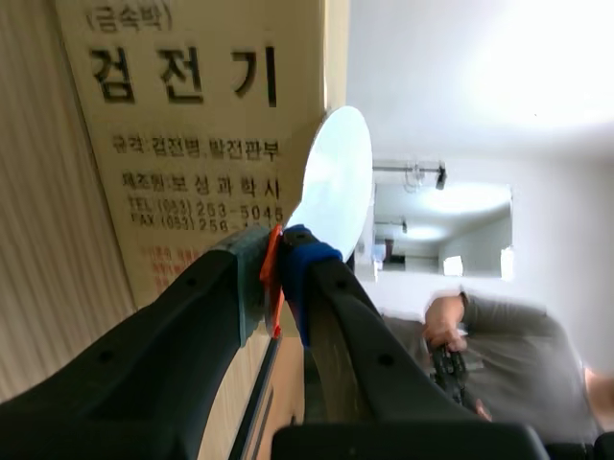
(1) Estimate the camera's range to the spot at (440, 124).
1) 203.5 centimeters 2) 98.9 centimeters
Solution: 1)
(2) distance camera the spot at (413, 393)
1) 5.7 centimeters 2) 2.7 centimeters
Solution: 1)
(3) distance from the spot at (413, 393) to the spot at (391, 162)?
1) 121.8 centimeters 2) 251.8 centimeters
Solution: 2)
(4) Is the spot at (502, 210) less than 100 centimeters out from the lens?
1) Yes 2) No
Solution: 2)
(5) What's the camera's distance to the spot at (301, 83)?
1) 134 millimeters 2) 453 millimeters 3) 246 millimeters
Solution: 1)
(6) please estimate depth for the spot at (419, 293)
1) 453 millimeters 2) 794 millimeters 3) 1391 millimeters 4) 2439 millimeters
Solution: 4)
